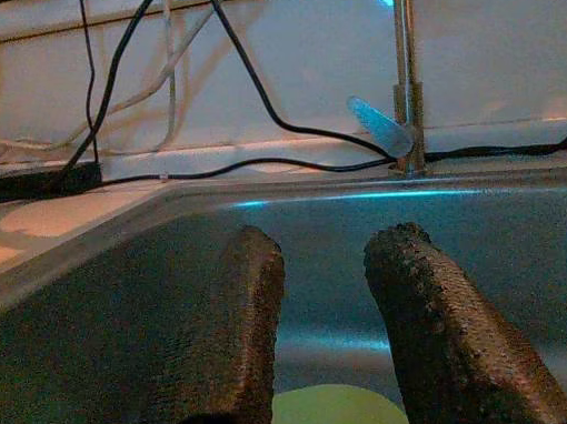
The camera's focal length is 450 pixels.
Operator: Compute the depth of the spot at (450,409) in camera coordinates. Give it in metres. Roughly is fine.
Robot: About 0.06 metres.
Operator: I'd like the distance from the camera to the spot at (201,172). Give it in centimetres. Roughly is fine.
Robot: About 54 centimetres.
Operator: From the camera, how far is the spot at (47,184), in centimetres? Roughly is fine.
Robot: About 55 centimetres.
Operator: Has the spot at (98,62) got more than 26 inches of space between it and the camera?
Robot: Nope.
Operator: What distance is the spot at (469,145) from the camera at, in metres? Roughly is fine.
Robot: About 0.44 metres.
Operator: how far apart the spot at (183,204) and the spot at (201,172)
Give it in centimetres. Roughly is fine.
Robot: About 10 centimetres.
